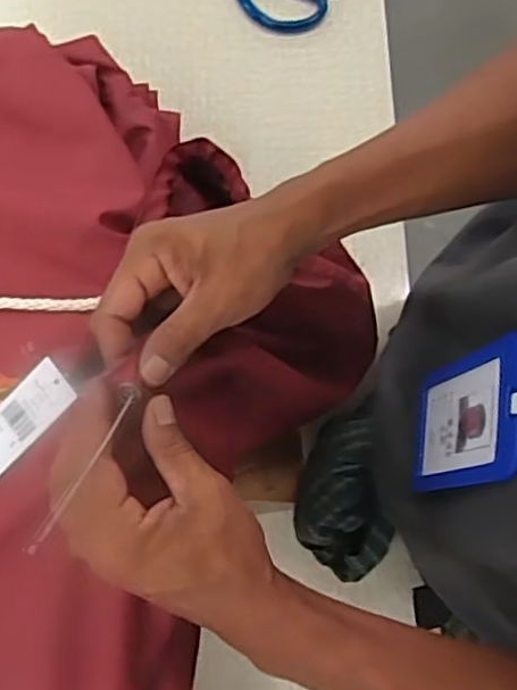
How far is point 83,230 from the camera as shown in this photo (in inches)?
17.52

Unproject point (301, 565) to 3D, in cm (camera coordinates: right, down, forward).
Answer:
(3.2, 17.8, 56.4)

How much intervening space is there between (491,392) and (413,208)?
0.387 ft

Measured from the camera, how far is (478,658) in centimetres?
33.9

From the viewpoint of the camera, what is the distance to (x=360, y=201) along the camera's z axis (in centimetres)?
40.0

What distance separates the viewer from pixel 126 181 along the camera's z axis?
0.466m

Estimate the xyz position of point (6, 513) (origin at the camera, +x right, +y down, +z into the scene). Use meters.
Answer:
(-0.150, 0.100, 0.403)

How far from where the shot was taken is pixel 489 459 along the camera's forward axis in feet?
1.141

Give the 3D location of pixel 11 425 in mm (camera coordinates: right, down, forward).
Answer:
(-149, 50, 416)

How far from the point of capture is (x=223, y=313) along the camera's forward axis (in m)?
0.371

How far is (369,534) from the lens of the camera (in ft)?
1.640

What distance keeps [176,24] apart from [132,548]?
0.542m

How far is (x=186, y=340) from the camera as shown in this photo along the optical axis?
0.373 m

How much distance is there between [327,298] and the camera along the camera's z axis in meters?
0.518
